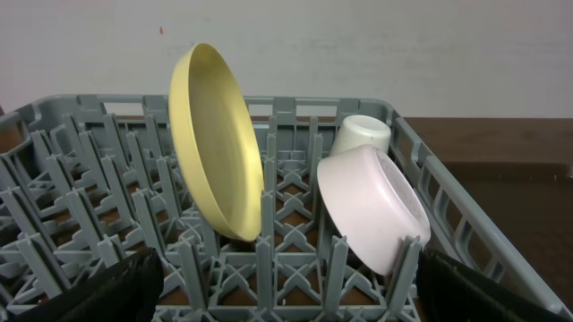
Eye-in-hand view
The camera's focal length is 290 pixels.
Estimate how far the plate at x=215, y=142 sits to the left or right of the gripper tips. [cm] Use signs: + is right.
-7
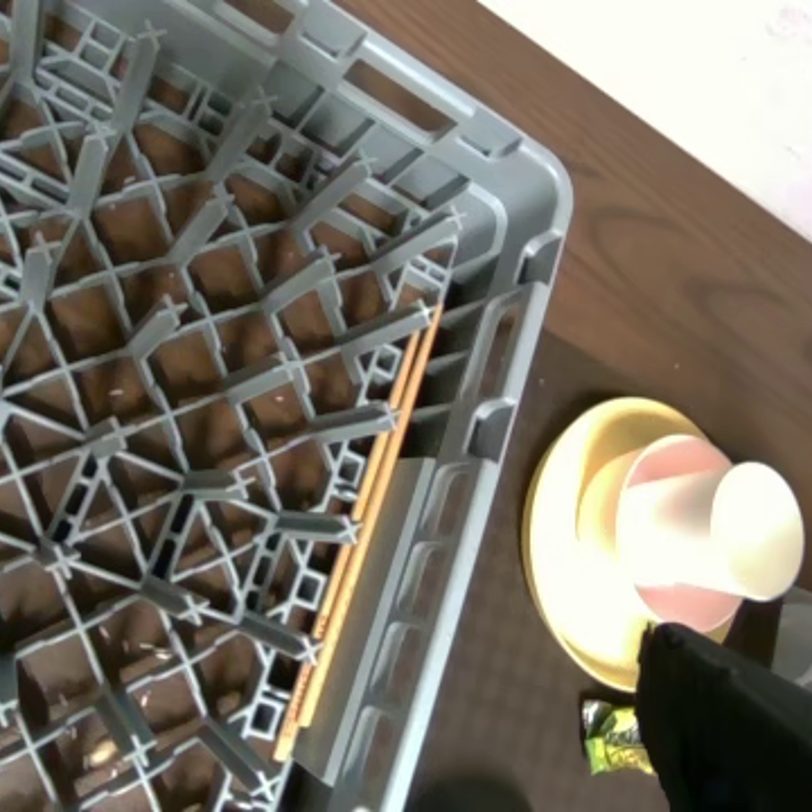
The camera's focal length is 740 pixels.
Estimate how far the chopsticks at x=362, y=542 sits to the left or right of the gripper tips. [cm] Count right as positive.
3
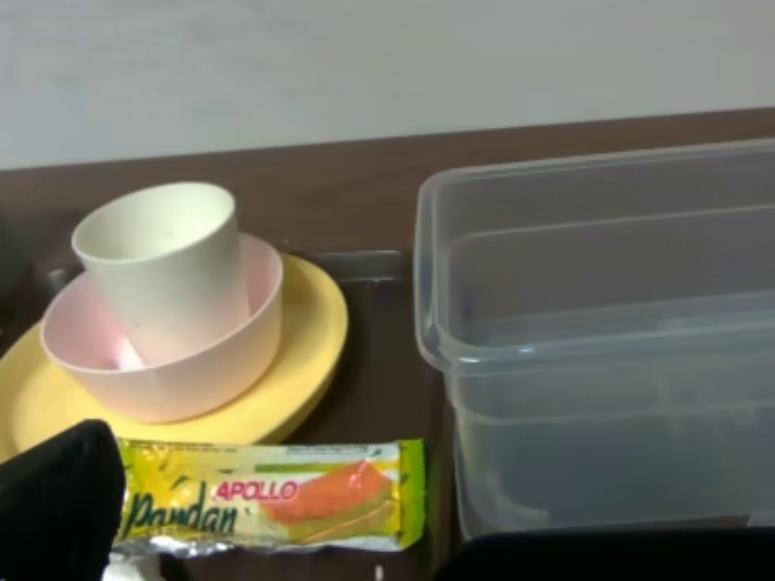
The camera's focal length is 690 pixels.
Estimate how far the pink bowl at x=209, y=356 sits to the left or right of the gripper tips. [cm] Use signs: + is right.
-11
